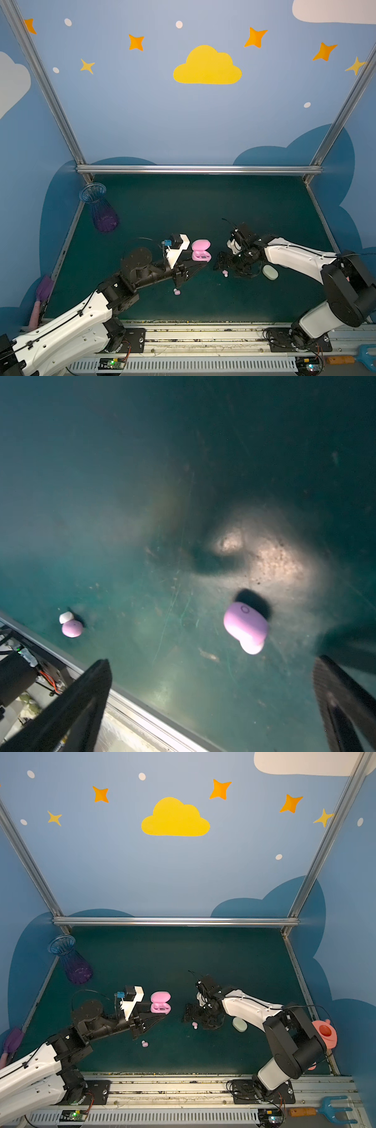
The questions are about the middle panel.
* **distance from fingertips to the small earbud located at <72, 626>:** 0.179 m
